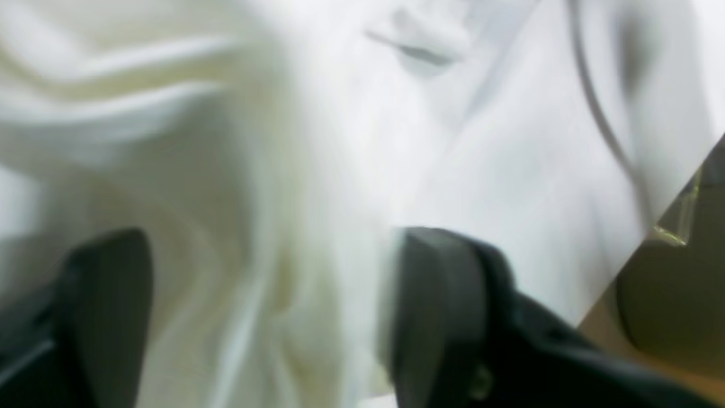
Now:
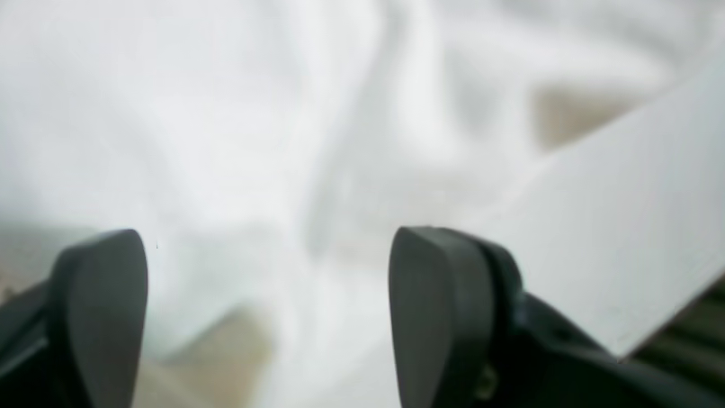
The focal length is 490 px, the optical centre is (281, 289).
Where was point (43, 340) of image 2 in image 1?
on the gripper
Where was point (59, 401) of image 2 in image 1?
on the gripper
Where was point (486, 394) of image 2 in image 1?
on the gripper
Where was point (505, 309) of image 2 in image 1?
on the gripper
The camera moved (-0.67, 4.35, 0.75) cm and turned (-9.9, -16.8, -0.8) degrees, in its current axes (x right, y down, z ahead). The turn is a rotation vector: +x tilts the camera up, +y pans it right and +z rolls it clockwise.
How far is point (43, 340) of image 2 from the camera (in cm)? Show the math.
Same point in image 1: it moves with the camera, so can't triangulate
Depth ≈ 7.8 cm
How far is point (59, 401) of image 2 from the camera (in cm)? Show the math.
Same point in image 1: it moves with the camera, so can't triangulate
Depth ≈ 8.3 cm
